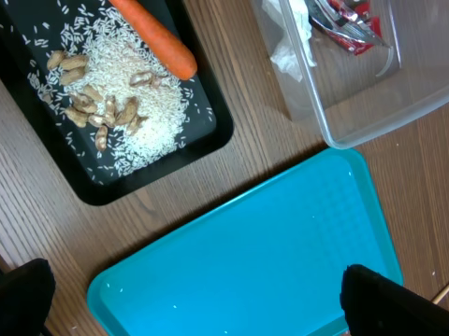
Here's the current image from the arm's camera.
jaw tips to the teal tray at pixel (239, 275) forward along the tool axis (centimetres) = 25.0
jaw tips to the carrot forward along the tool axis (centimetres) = 26.0
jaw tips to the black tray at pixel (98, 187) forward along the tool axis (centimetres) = 24.2
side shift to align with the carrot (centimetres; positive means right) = -2.8
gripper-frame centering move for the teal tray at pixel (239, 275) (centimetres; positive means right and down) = [5.9, 25.5]
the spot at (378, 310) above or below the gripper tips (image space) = below
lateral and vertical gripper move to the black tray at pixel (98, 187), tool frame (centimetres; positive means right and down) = [-11.8, 10.5]
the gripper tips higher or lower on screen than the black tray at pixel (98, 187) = lower
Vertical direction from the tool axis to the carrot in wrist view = up
